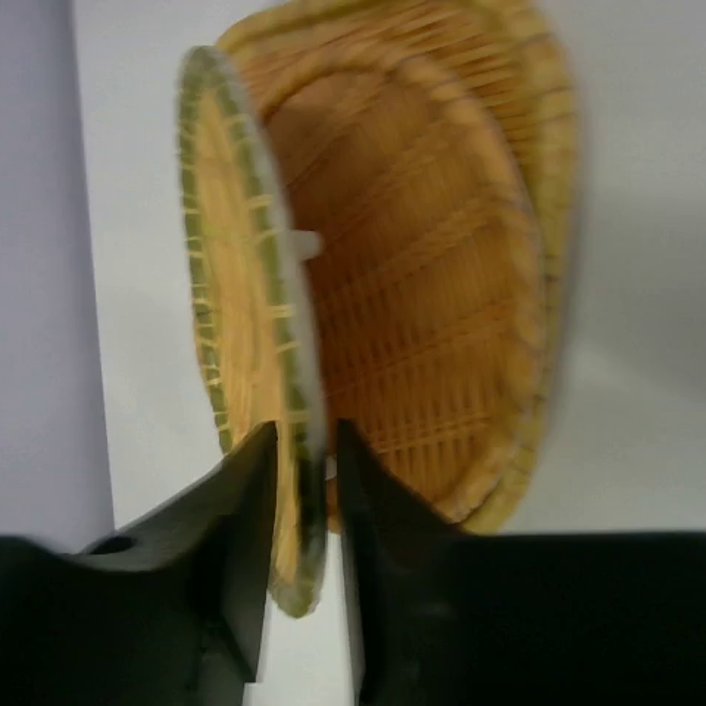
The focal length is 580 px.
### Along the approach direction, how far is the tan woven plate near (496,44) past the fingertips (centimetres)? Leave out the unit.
8.2

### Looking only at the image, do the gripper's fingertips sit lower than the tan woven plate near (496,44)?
yes

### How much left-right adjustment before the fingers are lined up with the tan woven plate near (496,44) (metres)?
0.051 right

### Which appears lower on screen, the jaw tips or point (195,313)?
the jaw tips

